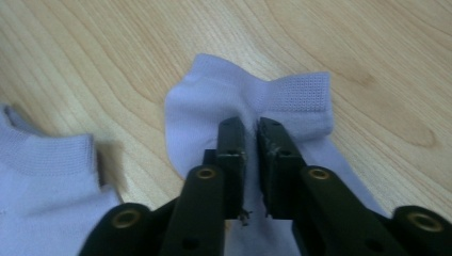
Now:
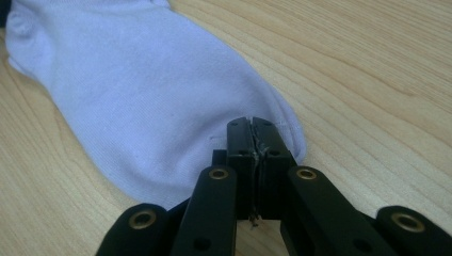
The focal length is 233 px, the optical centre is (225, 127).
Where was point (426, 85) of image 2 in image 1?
out of view
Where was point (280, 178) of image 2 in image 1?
on the gripper
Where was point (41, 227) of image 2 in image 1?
out of view
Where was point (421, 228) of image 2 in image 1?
on the gripper
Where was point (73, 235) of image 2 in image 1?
out of view
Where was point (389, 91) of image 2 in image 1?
out of view
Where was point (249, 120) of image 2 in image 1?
moved
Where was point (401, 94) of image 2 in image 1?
out of view
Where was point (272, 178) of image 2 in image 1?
on the gripper
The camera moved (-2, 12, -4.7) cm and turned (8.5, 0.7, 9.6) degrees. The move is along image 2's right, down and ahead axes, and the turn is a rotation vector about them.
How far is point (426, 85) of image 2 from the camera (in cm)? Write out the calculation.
Same point in image 1: out of view, so can't triangulate
Depth by eye ≈ 12.5 cm
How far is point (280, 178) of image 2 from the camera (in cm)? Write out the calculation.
Same point in image 1: it moves with the camera, so can't triangulate
Depth by eye ≈ 7.4 cm
